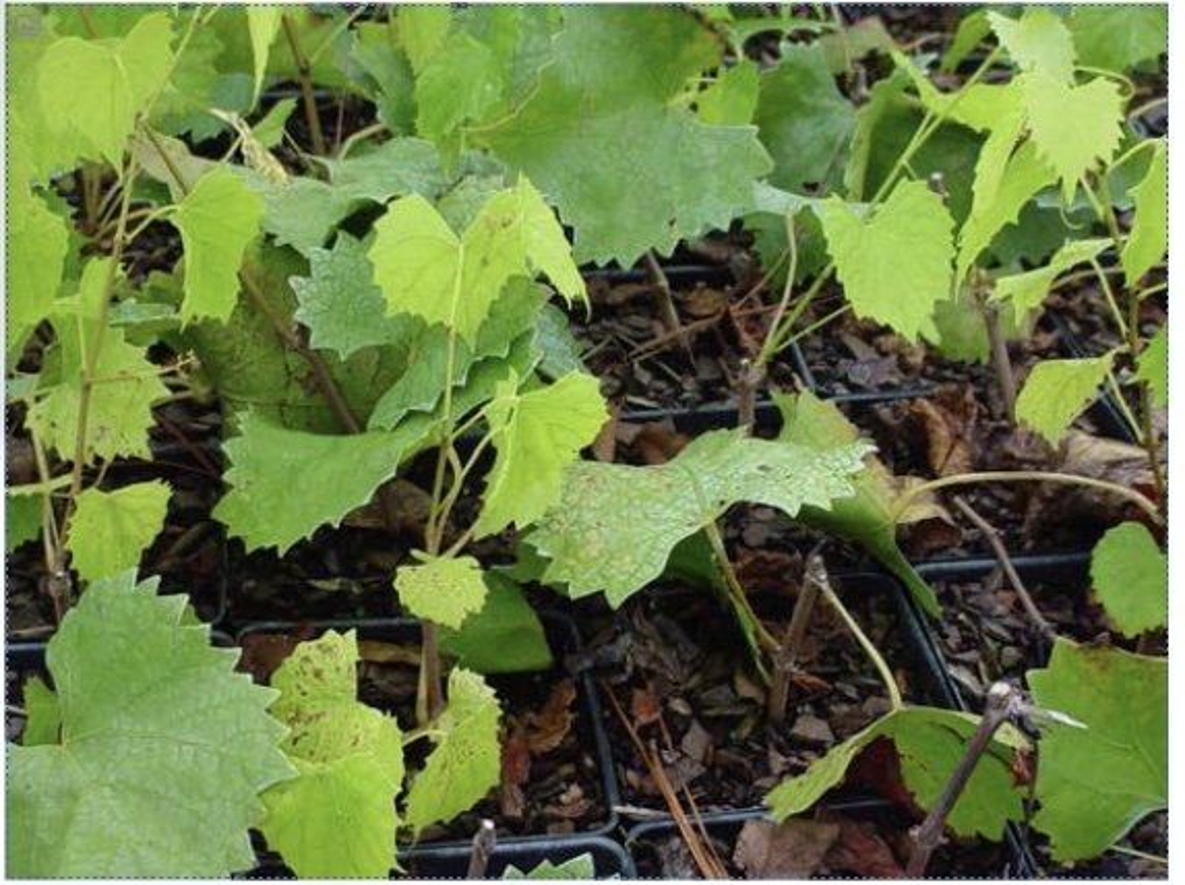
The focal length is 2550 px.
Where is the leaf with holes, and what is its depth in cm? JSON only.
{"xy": [677, 505], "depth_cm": 65.0}
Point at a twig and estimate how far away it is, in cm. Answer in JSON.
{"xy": [671, 799], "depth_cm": 67.8}
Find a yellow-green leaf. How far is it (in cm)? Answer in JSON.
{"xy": [116, 528], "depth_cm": 66.4}
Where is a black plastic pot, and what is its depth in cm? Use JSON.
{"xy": [851, 809], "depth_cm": 67.6}
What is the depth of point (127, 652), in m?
0.613
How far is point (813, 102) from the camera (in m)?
0.819
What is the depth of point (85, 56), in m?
0.604
